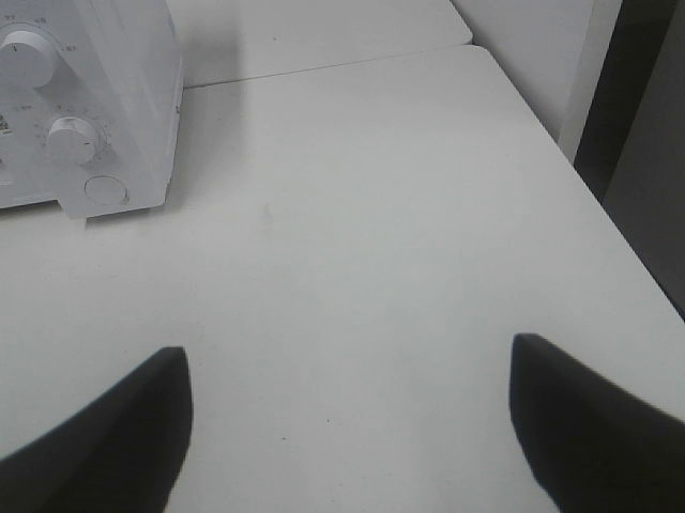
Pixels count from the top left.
Operator: What distance is the tabletop located at (375, 215) from the camera at (inches)?
Robot: I'd estimate 20.2 inches.
Operator: Let me check the distance from the point at (663, 208) to the tabletop located at (375, 215). Use inches.
Robot: I get 33.9 inches.
Operator: Estimate the distance between the camera and the point at (376, 168). Use inches.
Robot: About 22.1 inches.
Operator: What depth would a depth sensor at the camera report for the point at (663, 208) (inches)?
Robot: Close to 43.5 inches.
Operator: The point at (217, 185) and the point at (72, 53): distance (inches)?
Robot: 7.6 inches
